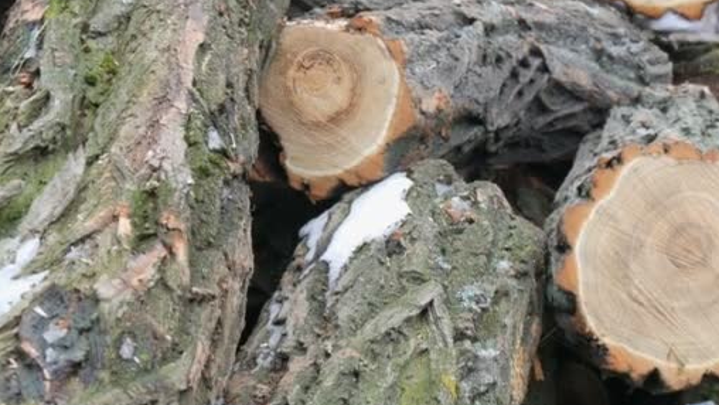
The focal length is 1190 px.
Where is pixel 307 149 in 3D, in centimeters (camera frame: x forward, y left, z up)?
(277, 12, 12)

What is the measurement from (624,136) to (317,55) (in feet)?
2.43

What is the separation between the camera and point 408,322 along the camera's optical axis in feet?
7.44

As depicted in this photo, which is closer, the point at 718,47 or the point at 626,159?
the point at 626,159

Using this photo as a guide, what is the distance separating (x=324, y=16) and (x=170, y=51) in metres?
0.63

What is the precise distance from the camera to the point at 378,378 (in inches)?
84.6

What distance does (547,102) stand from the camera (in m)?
3.12

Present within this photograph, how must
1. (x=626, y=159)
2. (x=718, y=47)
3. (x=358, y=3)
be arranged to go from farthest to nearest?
(x=718, y=47)
(x=358, y=3)
(x=626, y=159)

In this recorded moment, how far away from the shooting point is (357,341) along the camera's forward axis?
2.21m

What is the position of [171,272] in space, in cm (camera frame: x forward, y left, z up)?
(201, 31, -12)

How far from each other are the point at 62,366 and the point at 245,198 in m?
0.67

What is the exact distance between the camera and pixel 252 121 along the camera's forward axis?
2.53 metres

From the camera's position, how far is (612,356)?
241 centimetres

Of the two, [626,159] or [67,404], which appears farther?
[626,159]

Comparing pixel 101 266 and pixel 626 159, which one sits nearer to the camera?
pixel 101 266

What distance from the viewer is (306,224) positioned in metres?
2.86

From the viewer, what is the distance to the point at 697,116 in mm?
2886

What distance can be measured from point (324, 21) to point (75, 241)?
1079mm

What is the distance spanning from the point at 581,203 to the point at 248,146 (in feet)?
2.29

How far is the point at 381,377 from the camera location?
2.15 metres

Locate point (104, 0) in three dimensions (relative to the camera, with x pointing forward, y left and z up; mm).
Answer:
(2538, 544, 429)

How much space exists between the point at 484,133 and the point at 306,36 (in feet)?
1.73

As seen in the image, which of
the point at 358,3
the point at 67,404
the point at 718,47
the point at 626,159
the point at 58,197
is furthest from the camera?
the point at 718,47
